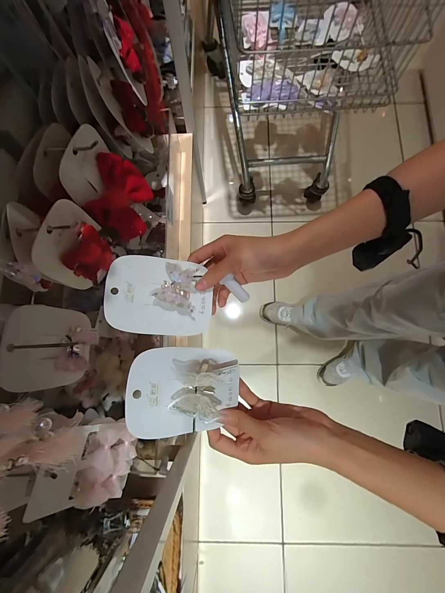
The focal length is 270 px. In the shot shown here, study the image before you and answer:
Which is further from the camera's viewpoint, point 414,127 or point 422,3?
point 414,127

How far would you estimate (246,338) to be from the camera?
114.3 cm

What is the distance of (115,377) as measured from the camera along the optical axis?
0.616 meters

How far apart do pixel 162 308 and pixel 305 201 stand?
1132 millimetres

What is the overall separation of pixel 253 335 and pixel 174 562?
745 millimetres

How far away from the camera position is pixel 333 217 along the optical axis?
0.951 ft

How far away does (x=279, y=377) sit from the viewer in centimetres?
108.1

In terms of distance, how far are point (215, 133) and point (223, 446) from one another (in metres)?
1.459

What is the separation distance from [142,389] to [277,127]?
1.473m

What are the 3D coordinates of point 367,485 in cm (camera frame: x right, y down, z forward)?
(13.1, 17.0, 24.4)

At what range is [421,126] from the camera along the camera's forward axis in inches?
56.19

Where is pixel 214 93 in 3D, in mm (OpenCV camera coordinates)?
(-40, -1076, 1433)

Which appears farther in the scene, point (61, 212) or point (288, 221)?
point (288, 221)

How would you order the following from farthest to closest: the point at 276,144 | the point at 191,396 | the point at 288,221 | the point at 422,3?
1. the point at 276,144
2. the point at 288,221
3. the point at 422,3
4. the point at 191,396

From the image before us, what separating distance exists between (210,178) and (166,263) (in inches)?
42.94

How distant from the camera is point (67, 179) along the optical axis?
305 mm

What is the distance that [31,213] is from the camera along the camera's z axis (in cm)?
30.8

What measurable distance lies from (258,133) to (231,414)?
149.8cm

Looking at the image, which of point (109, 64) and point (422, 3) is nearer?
point (109, 64)

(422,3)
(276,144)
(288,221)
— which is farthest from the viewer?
(276,144)

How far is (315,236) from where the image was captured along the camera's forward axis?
29.1 centimetres

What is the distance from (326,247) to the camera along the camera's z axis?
303mm

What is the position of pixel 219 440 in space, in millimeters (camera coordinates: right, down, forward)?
(-3, 152, 286)
